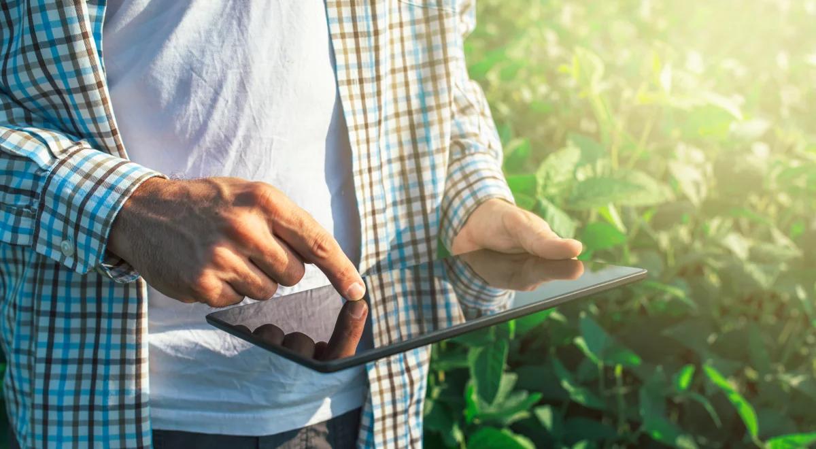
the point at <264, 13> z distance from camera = 31 inches.
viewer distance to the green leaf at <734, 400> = 41 inches.
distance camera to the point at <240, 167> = 32 inches.
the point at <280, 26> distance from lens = 32 inches.
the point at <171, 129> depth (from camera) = 31 inches.
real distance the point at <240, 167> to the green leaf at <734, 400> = 20 inches.
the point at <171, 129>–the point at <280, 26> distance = 4 inches.
